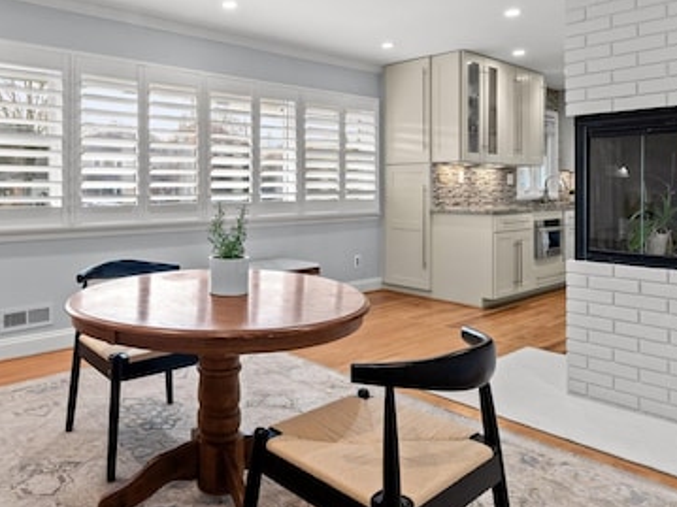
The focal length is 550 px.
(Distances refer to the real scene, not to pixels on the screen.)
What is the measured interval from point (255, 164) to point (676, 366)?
10.6 ft

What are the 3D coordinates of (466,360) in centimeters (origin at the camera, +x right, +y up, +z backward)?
(29, -25, -141)

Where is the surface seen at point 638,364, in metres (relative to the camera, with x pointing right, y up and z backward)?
(1.47, -0.54, -3.16)

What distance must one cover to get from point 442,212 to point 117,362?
14.3 ft

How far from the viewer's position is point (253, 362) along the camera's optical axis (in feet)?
11.8

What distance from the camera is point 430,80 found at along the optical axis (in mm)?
5694

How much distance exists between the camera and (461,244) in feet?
18.8

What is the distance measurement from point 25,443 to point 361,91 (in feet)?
15.4

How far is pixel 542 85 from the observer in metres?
6.65

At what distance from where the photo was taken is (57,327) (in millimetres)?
3611

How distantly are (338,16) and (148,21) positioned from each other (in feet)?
4.95

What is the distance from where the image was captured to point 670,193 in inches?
124

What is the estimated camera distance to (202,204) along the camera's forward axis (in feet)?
14.5

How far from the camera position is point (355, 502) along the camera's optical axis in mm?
1360

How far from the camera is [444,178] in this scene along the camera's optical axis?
20.1 feet

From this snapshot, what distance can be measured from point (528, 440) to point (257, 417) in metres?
1.25

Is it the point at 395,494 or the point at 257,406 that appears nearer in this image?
the point at 395,494

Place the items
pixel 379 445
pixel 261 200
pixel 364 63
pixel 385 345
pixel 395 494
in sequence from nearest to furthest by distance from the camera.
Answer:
pixel 395 494
pixel 379 445
pixel 385 345
pixel 261 200
pixel 364 63

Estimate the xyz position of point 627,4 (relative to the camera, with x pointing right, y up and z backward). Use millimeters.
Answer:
(1441, 1285, -2984)

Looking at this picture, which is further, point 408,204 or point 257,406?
point 408,204

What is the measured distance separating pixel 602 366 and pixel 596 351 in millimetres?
78

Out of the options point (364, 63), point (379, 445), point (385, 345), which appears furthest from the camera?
point (364, 63)

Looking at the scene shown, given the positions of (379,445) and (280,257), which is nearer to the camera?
(379,445)
